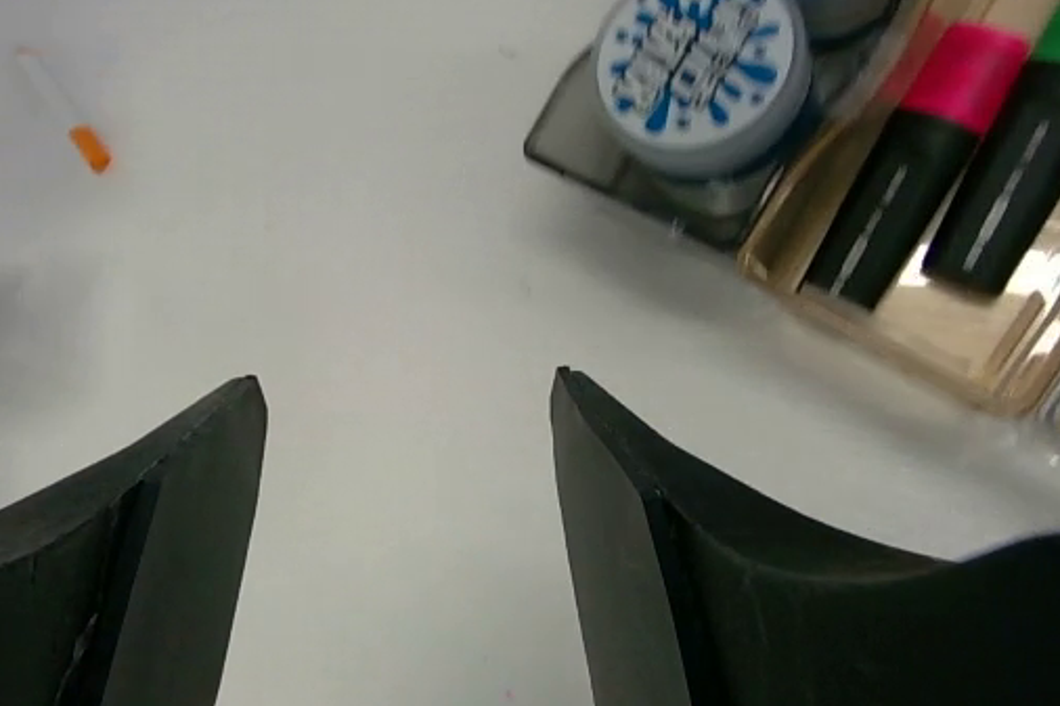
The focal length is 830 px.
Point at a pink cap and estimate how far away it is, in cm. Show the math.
Location: (964, 80)
Opposite edges: (944, 119), (991, 28)
Size in the image = sqrt((991 - 944)^2 + (119 - 28)^2) = 102 px
True size: about 3.3 cm
Depth = focal length * true size / size in the image = 830 * 3.3 / 102 = 26.9 cm
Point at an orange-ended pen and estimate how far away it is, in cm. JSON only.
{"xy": [84, 137], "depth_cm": 47.6}
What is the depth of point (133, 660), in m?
0.085
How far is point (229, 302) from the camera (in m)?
0.410
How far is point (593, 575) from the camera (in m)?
0.111
